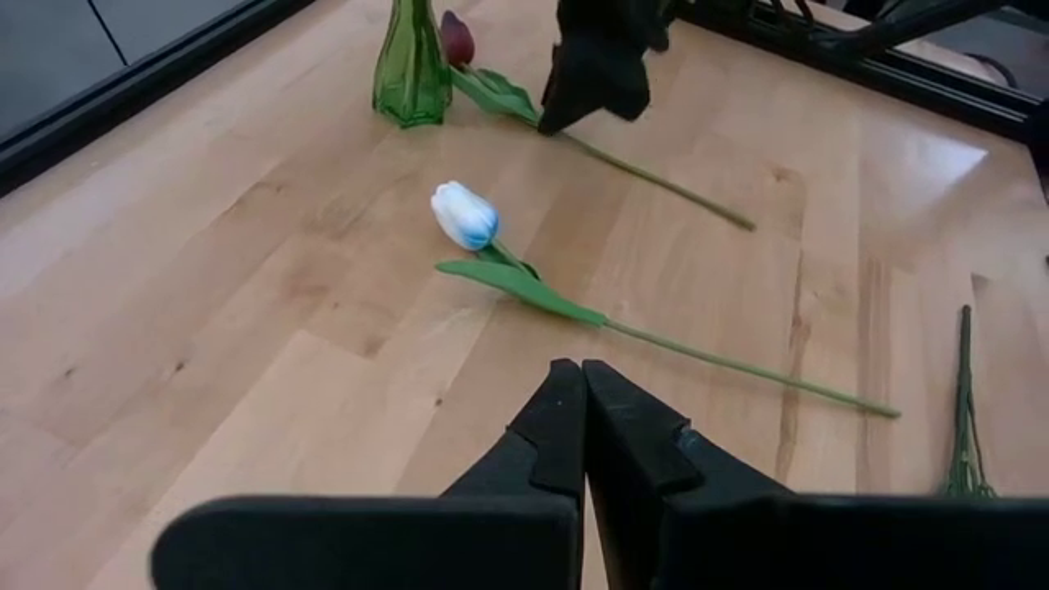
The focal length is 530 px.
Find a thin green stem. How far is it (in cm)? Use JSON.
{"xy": [882, 410], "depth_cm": 33.5}
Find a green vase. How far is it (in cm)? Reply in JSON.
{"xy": [413, 76], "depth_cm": 40.2}
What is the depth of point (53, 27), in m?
1.771
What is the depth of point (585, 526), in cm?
26.8
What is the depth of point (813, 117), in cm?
52.8
